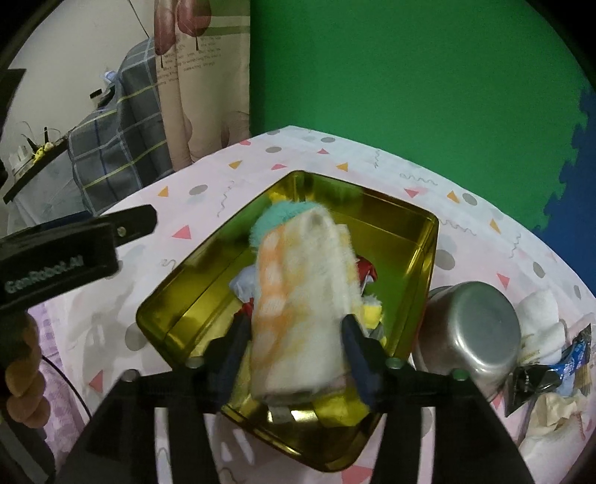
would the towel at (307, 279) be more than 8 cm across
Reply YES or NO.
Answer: NO.
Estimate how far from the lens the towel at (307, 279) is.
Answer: Roughly 129 mm from the viewpoint.
